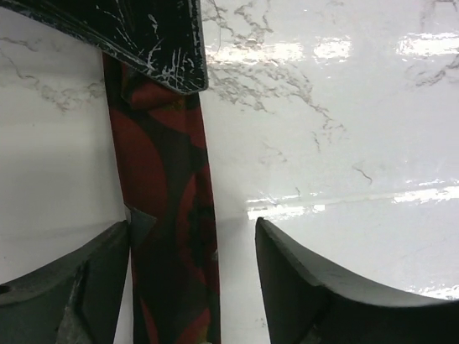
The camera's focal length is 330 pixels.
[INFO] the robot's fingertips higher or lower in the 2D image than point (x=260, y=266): higher
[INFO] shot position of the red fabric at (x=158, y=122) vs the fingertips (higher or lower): higher
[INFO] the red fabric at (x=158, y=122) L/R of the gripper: left
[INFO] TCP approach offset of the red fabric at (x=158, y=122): 32 mm
